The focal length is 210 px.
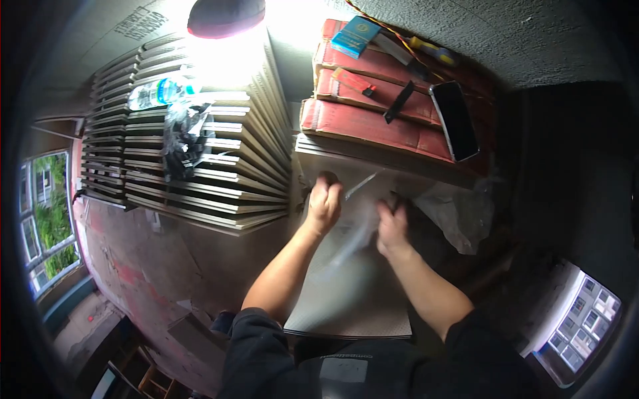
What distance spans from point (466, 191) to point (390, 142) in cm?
36.1

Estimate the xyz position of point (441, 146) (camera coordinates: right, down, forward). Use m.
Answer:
(0.206, -0.109, 0.351)

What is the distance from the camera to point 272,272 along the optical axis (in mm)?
353

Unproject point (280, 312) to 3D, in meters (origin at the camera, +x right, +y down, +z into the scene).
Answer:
(-0.100, 0.202, 0.330)

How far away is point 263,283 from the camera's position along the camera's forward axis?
13.29 inches

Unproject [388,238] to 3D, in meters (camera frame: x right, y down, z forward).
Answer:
(0.107, 0.072, 0.403)

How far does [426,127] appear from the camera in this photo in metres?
0.345

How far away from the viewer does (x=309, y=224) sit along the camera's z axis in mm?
398

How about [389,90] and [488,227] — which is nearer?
[389,90]

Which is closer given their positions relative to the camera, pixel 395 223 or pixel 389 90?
pixel 389 90

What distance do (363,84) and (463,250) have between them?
0.543 metres

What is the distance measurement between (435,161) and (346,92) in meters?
0.213

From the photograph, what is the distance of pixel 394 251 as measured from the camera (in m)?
0.403

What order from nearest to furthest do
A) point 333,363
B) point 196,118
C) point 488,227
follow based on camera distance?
point 333,363, point 196,118, point 488,227

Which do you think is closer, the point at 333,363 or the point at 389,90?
the point at 333,363

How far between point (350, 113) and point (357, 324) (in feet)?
1.798

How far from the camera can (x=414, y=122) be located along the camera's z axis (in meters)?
0.342

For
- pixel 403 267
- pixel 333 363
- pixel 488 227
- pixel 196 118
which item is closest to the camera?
pixel 333 363

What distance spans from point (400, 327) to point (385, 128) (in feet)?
1.866

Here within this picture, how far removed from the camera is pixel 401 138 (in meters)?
0.347

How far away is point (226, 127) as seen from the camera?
33.7 cm

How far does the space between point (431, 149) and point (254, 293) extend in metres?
0.426

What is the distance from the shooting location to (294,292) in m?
0.360
